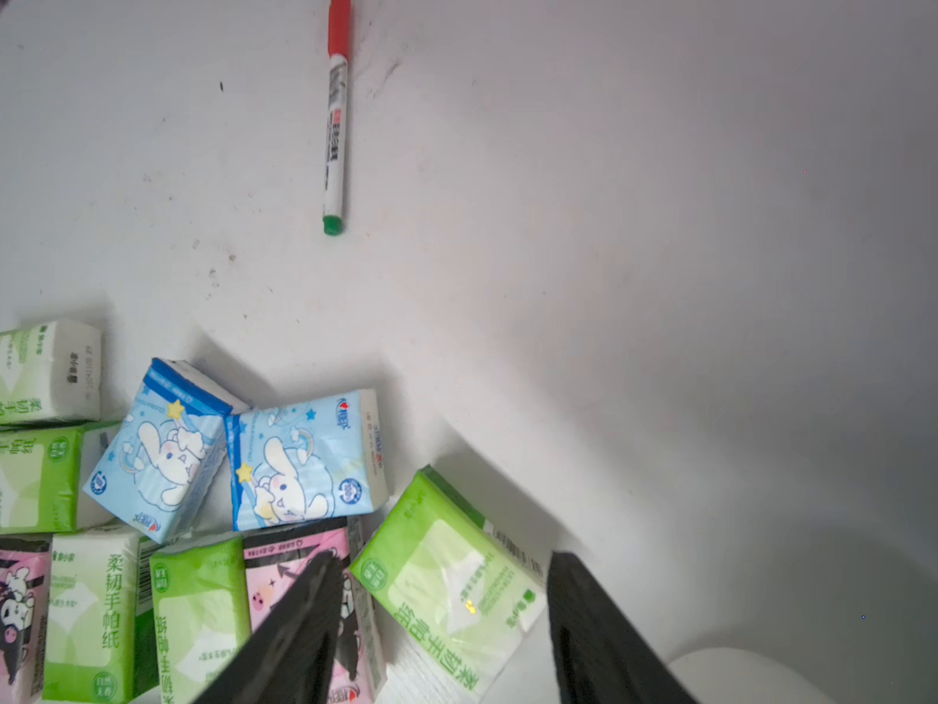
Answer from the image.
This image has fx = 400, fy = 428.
Q: In an unmirrored copy of the camera image, which side of the green-and-white pocket tissue packet located at [29, 470] would the green packet located at [443, 570] appear on: right or left? Format: JSON
A: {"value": "right"}
Q: If I tell the robot to shift its gripper leftward in the camera frame, will that help it reach the pink packet located at [9, 585]? Format: JSON
A: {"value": "yes"}
Q: Suppose the image is rotated so its left edge becomes the top edge. Would the green-and-white pocket tissue packet located at [29, 470] be above or below the green packet located at [443, 570]? Format: JSON
A: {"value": "above"}
